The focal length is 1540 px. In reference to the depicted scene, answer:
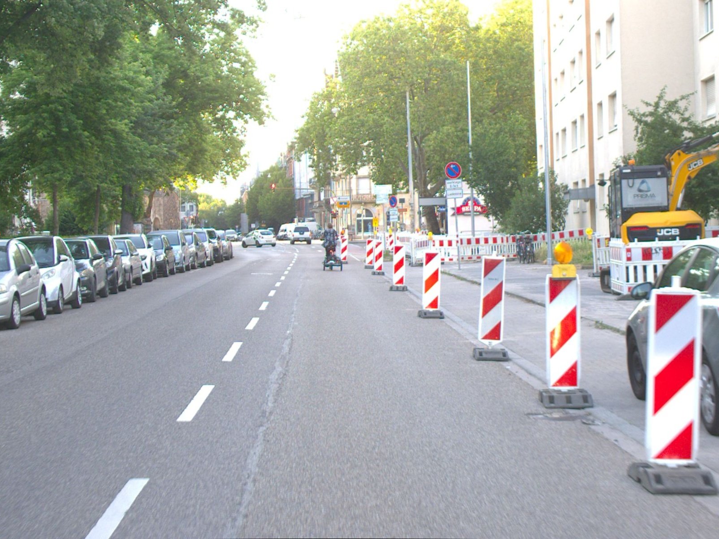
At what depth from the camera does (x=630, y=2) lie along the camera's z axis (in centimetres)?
5419

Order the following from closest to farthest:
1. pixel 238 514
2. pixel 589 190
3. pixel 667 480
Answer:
pixel 238 514
pixel 667 480
pixel 589 190

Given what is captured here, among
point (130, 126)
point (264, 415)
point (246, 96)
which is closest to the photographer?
point (264, 415)

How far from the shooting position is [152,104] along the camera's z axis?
5811 cm

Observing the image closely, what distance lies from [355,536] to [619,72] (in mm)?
51844

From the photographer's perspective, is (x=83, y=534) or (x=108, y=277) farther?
(x=108, y=277)

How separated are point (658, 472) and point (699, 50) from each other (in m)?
45.8

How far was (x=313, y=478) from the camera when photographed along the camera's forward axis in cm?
970

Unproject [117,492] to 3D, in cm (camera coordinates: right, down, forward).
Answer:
(-144, 132, 914)

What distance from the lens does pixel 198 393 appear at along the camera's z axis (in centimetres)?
1466

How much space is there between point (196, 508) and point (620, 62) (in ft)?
167

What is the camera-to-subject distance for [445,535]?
8.00m

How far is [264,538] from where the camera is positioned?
785 centimetres

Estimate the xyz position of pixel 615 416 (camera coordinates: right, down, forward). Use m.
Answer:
(2.18, 1.24, 13.17)

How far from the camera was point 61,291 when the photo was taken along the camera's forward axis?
97.5 feet

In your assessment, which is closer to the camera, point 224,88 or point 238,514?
point 238,514

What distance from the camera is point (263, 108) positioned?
79.1 meters

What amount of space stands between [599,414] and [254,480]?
4518 millimetres

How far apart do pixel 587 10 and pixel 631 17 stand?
16872 millimetres

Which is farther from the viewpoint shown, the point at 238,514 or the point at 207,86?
the point at 207,86

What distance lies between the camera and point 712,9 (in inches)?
2069

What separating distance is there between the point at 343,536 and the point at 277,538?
0.34m

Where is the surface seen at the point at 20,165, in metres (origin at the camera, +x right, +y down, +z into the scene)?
(-12.40, -3.77, 56.12)
